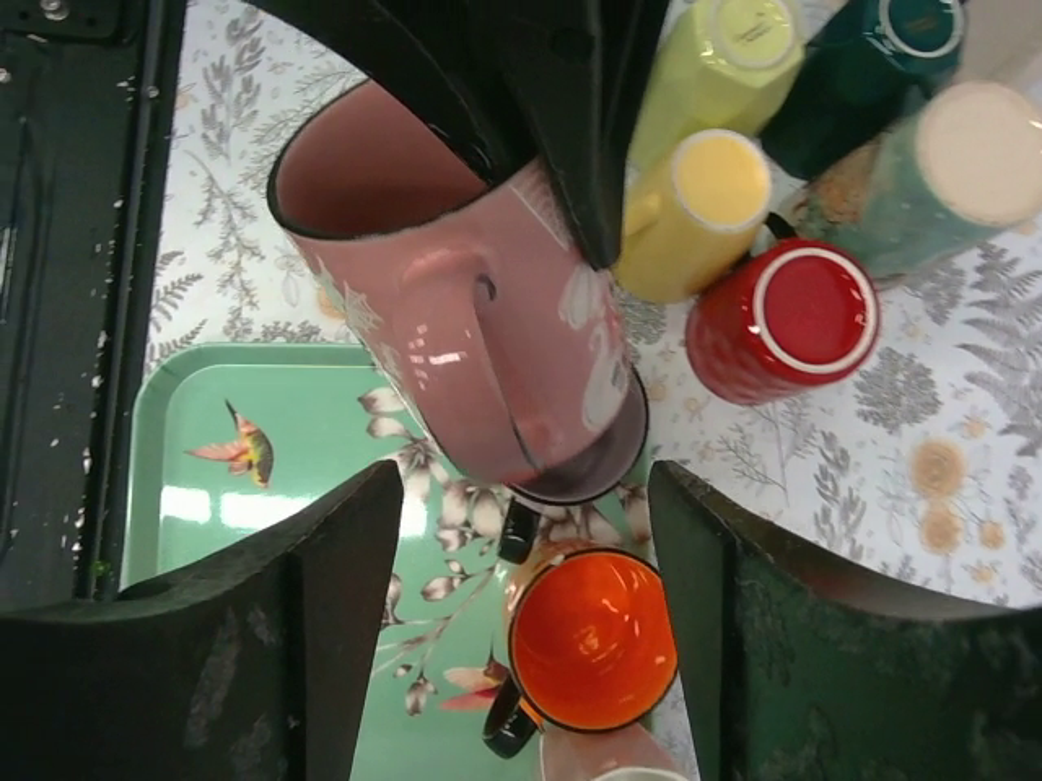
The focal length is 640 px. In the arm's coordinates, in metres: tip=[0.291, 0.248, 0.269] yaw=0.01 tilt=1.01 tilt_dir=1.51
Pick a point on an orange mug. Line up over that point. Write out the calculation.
Orange mug: pixel (591, 638)
Spot straight below the gripper: (520, 480)
Gap right in the picture ~ 0.069 m
Gap up in the picture ~ -0.093 m
Picture right, in the arm's axes = (cos(yaw), sin(yaw)) = (cos(0.01), sin(0.01)) = (1.000, 0.010)
Picture up, in the arm's axes = (-sin(yaw), cos(yaw)) = (-0.010, 1.000)
Move = gap right * picture right + gap up * picture up = 0.069 * (1.000, 0.010) + (-0.093) * (-0.010, 1.000) = (0.070, -0.092) m
New position = tip + move = (0.291, 0.248) + (0.070, -0.092) = (0.361, 0.156) m
Length of the move = sqrt(0.070**2 + (-0.092)**2) = 0.116 m
Lined up before the move (within 0.02 m)? 0.116 >= 0.02, so no
